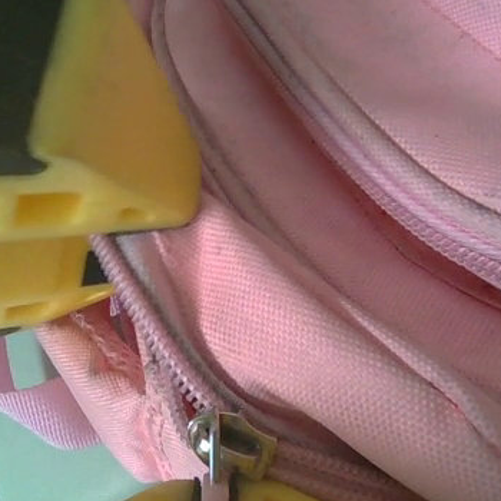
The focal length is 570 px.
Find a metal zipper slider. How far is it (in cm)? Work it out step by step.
Location: (225, 441)
Edges: (192, 447), (275, 447)
Size in pixels = 275 − 192 = 83 px
Real size ≈ 1.2 cm
Distance = focal length × real size / size in pixels = 570 × 1.2 / 83 = 8.2 cm
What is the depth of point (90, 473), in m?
0.19
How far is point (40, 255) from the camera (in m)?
0.12
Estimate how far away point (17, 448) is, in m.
0.20
